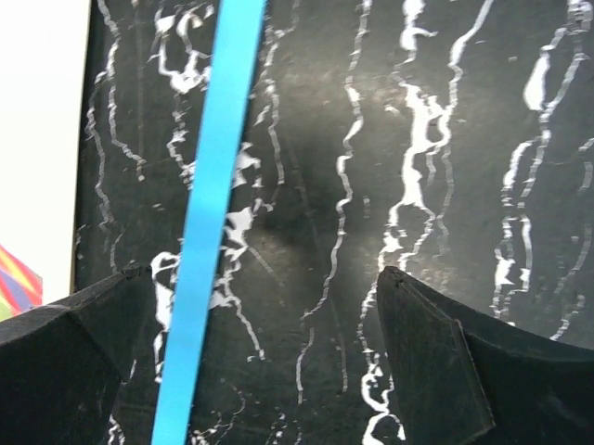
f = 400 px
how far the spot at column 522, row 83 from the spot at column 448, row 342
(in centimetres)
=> Just about 17.5 centimetres.
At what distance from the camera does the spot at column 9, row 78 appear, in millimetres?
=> 212 millimetres.
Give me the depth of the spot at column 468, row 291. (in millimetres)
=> It's 235 millimetres away.
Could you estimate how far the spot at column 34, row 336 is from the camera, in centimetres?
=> Maybe 7.8 centimetres.
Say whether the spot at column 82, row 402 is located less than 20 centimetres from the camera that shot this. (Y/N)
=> Y
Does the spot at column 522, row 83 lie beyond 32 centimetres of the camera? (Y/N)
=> N
